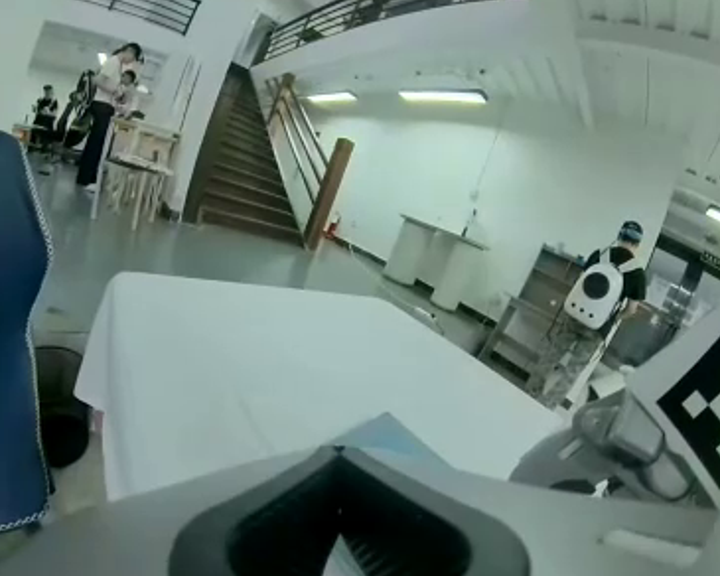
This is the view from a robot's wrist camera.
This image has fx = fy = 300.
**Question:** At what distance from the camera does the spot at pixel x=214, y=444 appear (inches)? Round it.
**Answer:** 8 in.

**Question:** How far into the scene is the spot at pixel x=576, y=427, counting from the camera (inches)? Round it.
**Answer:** 5 in.

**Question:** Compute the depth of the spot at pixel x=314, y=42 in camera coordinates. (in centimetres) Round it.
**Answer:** 349 cm.

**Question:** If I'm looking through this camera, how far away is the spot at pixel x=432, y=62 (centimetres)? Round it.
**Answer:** 292 cm.

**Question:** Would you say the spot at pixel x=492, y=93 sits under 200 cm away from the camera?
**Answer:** No.

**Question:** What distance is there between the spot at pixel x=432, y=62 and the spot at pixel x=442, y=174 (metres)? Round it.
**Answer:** 1.31 m.

